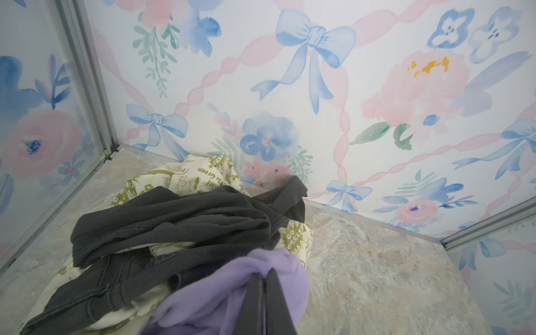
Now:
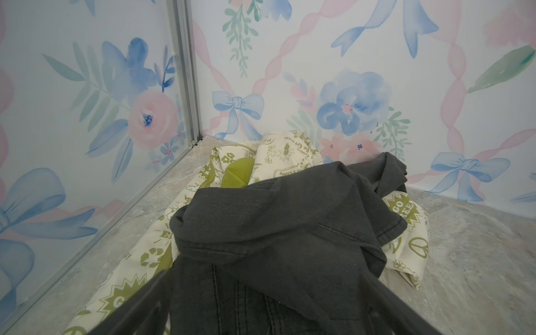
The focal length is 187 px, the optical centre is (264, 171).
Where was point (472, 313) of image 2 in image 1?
[323, 307]
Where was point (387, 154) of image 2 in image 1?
[294, 183]
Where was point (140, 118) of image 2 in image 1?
[21, 147]
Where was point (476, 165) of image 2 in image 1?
[353, 189]
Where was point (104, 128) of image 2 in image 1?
out of view
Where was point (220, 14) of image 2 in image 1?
[128, 29]
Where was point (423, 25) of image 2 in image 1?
[323, 92]
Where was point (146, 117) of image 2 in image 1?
[31, 144]
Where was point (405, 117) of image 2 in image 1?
[310, 154]
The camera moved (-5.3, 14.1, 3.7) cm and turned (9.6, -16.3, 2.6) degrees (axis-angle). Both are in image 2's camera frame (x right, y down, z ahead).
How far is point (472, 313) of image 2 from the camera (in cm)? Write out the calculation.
Match in image 1: (323, 307)
Lens distortion: small, but non-square pixels can throw off triangulation
Depth ≈ 26.8 cm
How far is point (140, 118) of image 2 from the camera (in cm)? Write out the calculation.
Match in image 1: (21, 147)
Lens distortion: small
Corrected for the turn = (21, 147) rotated by (-9.6, 16.3, -2.6) degrees = (128, 188)
Disparity in y = 188 - 118 = 70 px
Pixels from centre = 188 - 171 = 17 px
Depth = (focal length * move down - pixels from centre * move ahead) / disparity = (187 * 14.1 - 17 * 3.7) / 70 = (2636.7 - 62.9) / 70 = 2573.8 / 70 = 36.8 cm
